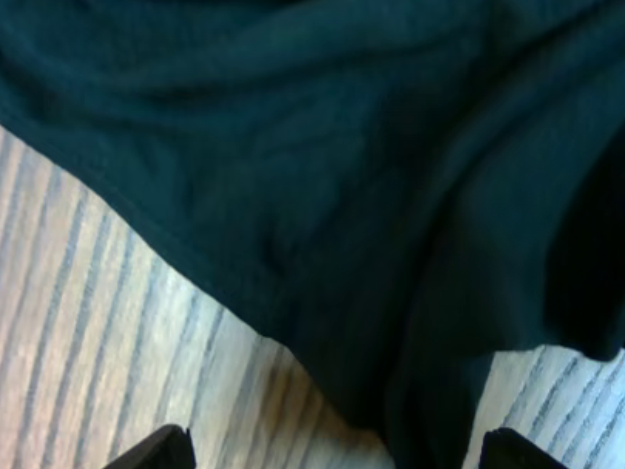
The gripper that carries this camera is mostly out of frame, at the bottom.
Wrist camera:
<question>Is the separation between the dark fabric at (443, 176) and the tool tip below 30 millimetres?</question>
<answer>nope</answer>
